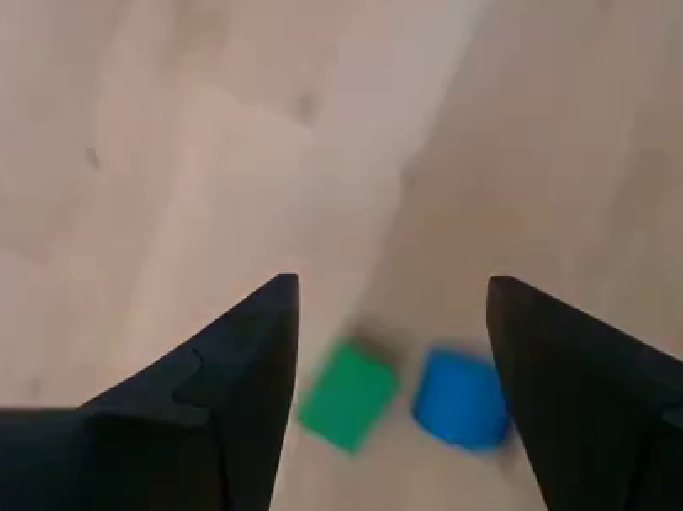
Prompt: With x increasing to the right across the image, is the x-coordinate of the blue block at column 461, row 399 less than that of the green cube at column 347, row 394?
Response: no

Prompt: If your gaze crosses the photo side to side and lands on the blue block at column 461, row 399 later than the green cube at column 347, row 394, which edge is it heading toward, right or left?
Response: right

